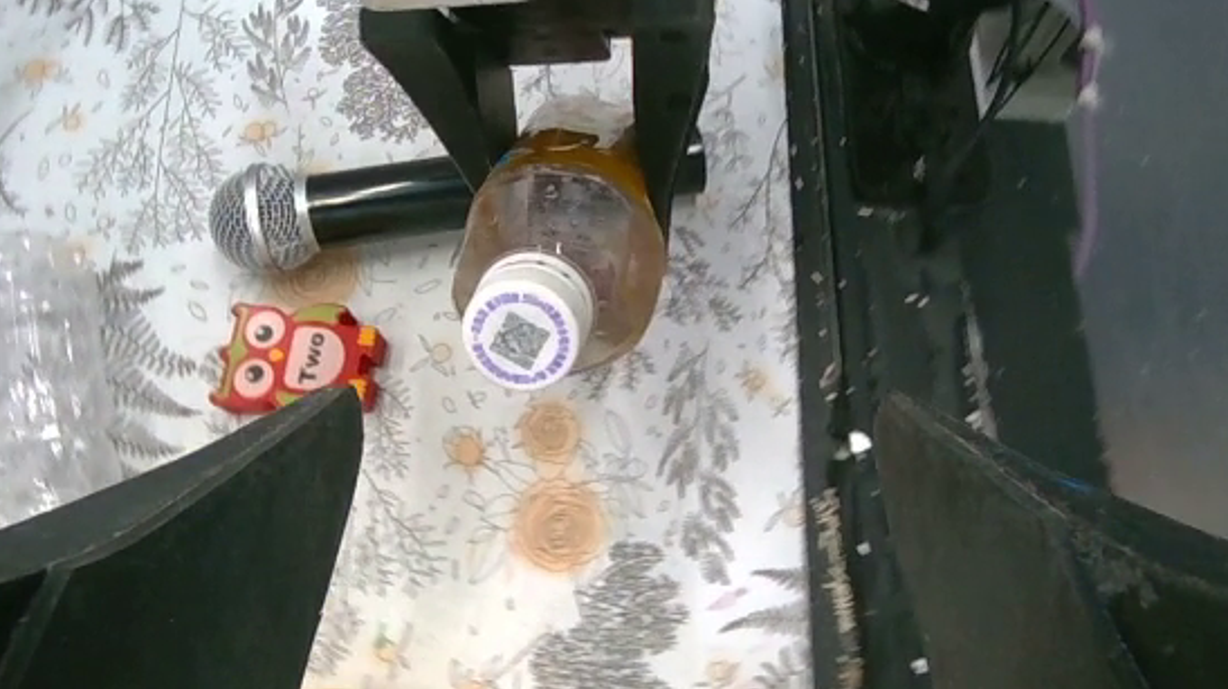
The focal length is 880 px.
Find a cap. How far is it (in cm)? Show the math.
Pixel: (526, 326)
Edge pixels: (497, 382), (560, 256)
Apparent size = √((560 − 497)² + (382 − 256)²) = 141 px
Real size ≈ 3.5 cm
Distance = focal length × real size ÷ apparent size = 880 × 3.5 ÷ 141 = 21.8 cm
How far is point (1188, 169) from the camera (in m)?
0.457
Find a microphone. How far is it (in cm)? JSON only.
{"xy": [272, 218], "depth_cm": 38.8}
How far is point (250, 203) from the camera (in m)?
0.386
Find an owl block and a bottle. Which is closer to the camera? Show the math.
Owl block: pixel (281, 355), depth ≈ 39.4 cm
Bottle: pixel (562, 254), depth ≈ 23.2 cm
Compare the depths: 23.2 < 39.4
Answer: bottle
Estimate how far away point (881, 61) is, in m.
0.467
